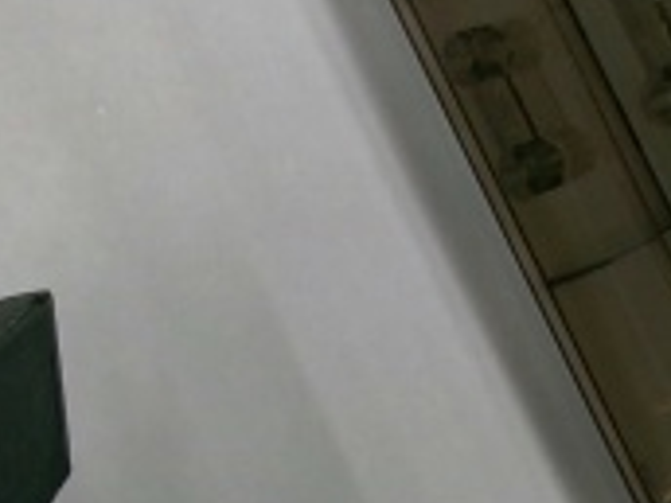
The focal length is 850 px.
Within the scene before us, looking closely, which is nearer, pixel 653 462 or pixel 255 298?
pixel 255 298

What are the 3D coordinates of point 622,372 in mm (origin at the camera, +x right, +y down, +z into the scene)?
(59, 25, 173)

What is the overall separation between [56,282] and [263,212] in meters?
0.04

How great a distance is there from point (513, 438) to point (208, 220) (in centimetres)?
7.4

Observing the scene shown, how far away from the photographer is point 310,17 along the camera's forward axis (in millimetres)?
174

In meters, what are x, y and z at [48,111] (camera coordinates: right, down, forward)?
(-0.046, -0.023, 0.138)

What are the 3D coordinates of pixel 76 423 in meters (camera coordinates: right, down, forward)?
(-0.038, 0.025, 0.125)

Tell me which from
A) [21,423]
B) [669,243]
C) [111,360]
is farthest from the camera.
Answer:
[669,243]

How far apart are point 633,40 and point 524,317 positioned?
64 mm

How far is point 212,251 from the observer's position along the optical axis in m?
0.14

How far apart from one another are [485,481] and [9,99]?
0.354 ft

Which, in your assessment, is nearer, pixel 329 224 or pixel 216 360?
pixel 216 360

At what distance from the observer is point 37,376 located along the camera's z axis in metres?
0.09

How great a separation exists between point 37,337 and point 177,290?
0.05 meters

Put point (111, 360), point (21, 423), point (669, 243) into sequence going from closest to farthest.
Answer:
point (21, 423) → point (111, 360) → point (669, 243)

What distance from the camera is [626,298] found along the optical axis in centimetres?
16.7

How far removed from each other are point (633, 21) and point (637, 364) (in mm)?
69

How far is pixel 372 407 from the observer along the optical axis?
153 millimetres

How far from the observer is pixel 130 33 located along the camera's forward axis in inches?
5.92

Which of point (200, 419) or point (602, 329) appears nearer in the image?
point (200, 419)

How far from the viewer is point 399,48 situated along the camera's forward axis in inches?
7.24

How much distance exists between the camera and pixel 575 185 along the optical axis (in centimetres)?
16.7

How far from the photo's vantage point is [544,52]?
16.2 centimetres
